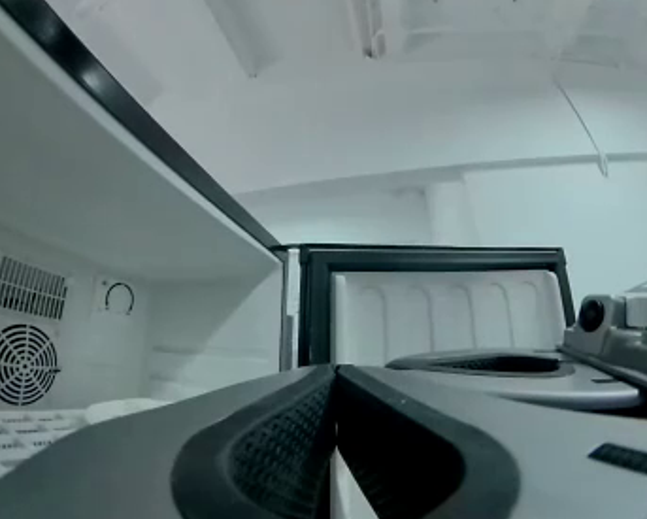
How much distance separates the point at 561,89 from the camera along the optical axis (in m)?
2.014

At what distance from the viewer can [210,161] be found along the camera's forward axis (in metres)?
2.524

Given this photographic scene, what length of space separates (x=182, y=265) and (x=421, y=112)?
2.506 m

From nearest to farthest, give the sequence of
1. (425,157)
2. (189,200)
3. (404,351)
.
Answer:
(189,200), (404,351), (425,157)

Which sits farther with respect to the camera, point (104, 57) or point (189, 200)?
point (104, 57)

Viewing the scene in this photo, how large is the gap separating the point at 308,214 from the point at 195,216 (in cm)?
256.6

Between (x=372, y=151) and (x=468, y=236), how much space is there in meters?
1.040

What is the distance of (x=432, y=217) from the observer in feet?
7.989

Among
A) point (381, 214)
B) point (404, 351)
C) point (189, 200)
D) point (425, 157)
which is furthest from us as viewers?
point (381, 214)

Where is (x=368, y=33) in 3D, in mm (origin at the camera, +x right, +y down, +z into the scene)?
(425, -2171, 2230)

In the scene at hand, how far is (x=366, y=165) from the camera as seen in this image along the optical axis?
219.1 centimetres

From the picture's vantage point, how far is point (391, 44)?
2322mm

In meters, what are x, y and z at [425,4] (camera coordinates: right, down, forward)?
(0.950, -2.381, 1.980)

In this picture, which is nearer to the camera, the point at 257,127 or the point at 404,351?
the point at 404,351

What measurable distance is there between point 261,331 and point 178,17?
126.31 inches

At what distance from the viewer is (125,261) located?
308 millimetres

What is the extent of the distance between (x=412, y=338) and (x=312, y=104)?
8.632ft

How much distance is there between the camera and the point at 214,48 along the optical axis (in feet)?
7.846

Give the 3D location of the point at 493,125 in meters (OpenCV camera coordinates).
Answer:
(1.460, -1.133, 2.054)

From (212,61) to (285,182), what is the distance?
5.685 feet

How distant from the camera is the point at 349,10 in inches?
78.26

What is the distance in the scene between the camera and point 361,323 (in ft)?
1.179
